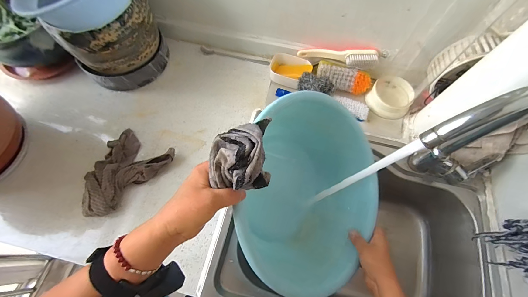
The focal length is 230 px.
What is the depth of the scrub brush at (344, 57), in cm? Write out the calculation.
Opposite edges: (296, 54), (379, 55)
Real span across the view ~ 20.8 cm
Apparent span = sqrt((379 - 296)**2 + (55 - 54)**2) = 83 px
Distance from the camera = focal length * real span / apparent span = 230 * 20.8 / 83 = 57.6 cm
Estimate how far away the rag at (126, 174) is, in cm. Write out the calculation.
Opposite edges: (90, 216), (170, 147)
Real span across the view ~ 23.0 cm
Apparent span = sqrt((170 - 90)**2 + (216 - 147)**2) = 106 px
Distance from the camera = focal length * real span / apparent span = 230 * 23.0 / 106 = 49.9 cm
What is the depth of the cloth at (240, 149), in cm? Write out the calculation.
Opposite edges: (246, 123), (246, 190)
Real span across the view ~ 7.6 cm
Apparent span = 190 - 123 = 67 px
Distance from the camera = focal length * real span / apparent span = 230 * 7.6 / 67 = 26.1 cm
